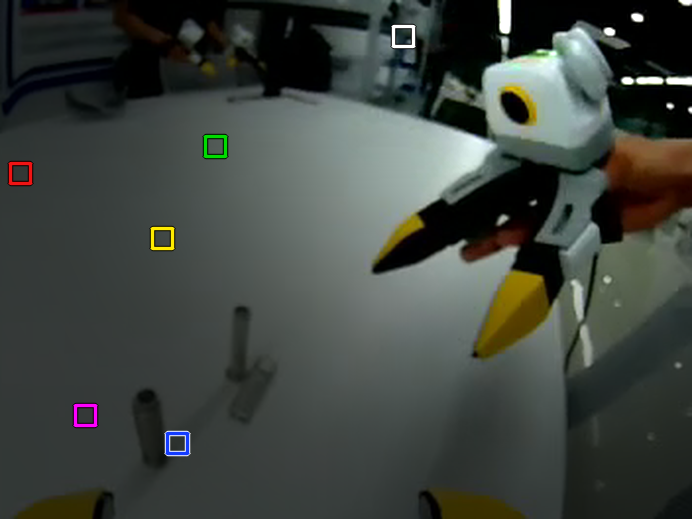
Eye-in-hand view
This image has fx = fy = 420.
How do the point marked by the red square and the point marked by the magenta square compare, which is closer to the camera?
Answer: the point marked by the magenta square
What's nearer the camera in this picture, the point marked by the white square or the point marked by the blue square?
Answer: the point marked by the blue square
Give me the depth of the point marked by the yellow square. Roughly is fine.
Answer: 41 centimetres
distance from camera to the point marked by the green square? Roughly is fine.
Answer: 75 centimetres
